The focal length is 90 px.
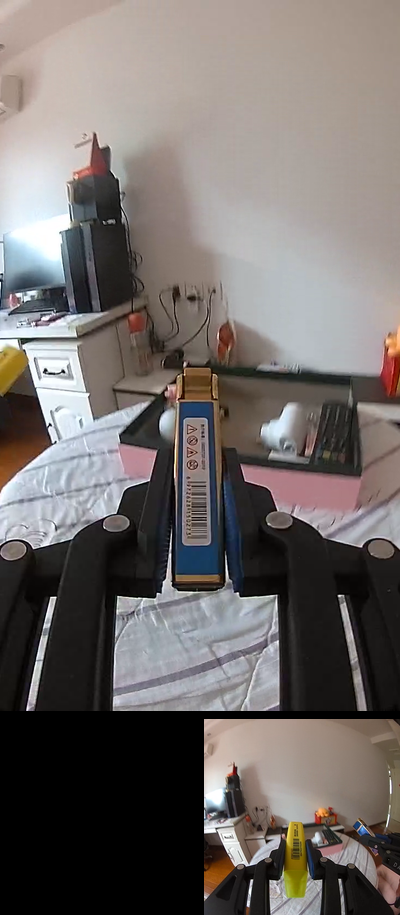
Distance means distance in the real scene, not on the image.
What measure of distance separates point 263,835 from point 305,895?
1083 millimetres

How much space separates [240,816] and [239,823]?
0.122m

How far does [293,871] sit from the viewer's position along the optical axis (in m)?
0.081

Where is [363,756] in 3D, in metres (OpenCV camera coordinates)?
(1.467, -1.401, 1.478)

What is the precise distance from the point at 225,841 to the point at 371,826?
3108 mm

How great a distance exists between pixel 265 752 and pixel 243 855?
1.556m

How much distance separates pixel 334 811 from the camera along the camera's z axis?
5.413 feet

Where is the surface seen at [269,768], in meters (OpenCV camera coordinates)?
(-0.485, -0.760, 1.230)

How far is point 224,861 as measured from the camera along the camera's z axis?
1.041m

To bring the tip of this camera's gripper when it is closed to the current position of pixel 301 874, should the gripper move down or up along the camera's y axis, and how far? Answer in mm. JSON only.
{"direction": "down", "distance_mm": 22}

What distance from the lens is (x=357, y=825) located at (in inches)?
6.01

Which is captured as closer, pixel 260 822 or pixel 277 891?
pixel 277 891

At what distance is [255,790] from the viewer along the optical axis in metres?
1.273

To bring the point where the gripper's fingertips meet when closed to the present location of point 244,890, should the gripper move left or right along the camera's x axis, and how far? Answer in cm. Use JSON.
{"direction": "left", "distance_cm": 3.1}

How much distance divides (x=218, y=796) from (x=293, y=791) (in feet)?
4.143

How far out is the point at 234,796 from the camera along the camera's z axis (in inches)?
37.27

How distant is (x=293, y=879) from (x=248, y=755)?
169.4 centimetres

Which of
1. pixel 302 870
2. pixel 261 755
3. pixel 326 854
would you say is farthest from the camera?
pixel 261 755

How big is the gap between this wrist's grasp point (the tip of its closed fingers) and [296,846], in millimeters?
26

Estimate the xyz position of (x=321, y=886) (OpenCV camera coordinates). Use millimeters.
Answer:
(67, 221, 231)

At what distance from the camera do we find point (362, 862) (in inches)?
11.65

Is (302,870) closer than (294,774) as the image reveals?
Yes

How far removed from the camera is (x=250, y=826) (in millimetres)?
1132

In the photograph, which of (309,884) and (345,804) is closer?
(309,884)

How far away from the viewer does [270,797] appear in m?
1.354

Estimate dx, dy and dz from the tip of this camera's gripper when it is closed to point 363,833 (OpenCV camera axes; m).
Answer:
(0.126, -0.008, 0.014)

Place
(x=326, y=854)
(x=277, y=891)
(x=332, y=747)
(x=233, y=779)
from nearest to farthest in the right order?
(x=277, y=891) < (x=326, y=854) < (x=233, y=779) < (x=332, y=747)
